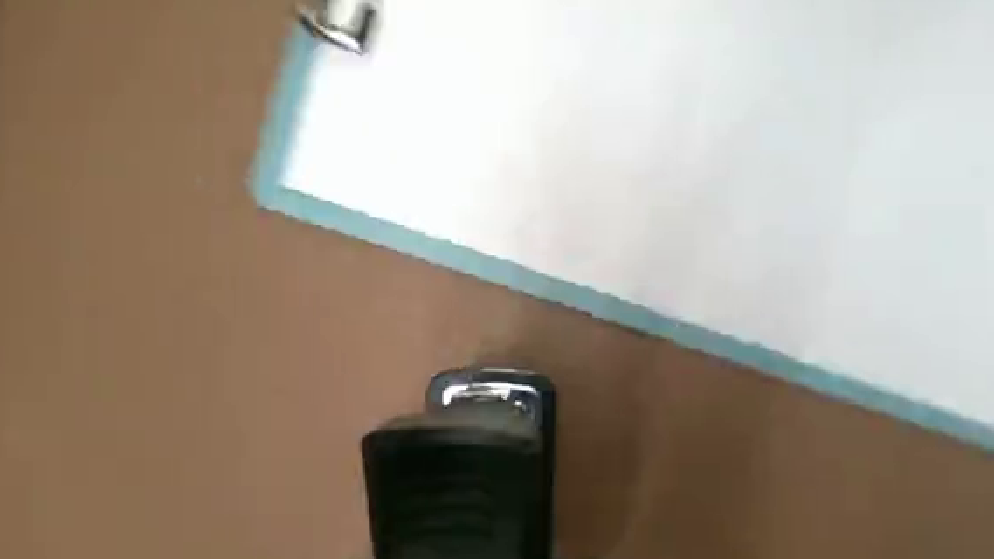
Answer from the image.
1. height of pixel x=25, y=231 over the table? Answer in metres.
Roughly 0.000m.
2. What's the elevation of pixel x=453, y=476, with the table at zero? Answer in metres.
Roughly 0.145m.
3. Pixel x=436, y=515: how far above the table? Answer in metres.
Roughly 0.144m.
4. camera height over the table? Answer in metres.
Roughly 0.256m.
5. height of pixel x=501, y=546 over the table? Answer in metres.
Roughly 0.143m.
